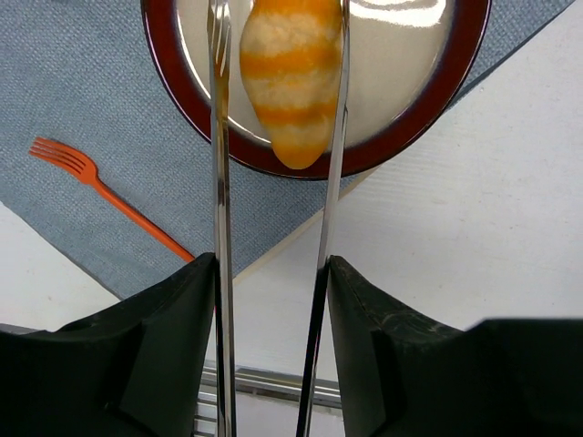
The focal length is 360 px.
Is the plate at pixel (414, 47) to your left, gripper-wise?
no
How far ahead of the fingertips, in the direction they point, is the plate? Tell me briefly.
14.3 cm forward.
